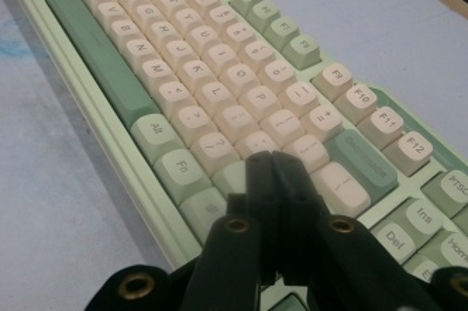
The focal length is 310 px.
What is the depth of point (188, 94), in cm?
15.3
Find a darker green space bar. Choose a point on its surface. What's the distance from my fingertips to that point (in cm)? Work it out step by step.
Where the fingertips would meet: at (270, 192), depth: about 11.2 cm
Darker green space bar: at (128, 99), depth: about 14.7 cm
Forward = object depth - fingertip depth = 14.7 - 11.2 = 3.5 cm
Right of the fingertips: about -6.5 cm
Down from the fingertips: about -4.2 cm
Straight-line distance = sqrt(forward^2 + right^2 + down^2) = sqrt(3.5^2 + (-6.5)^2 + (-4.2)^2) = 8.5 cm
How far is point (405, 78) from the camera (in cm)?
24.8
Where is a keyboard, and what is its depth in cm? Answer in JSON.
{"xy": [206, 86], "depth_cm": 15.8}
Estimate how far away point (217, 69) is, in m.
0.169
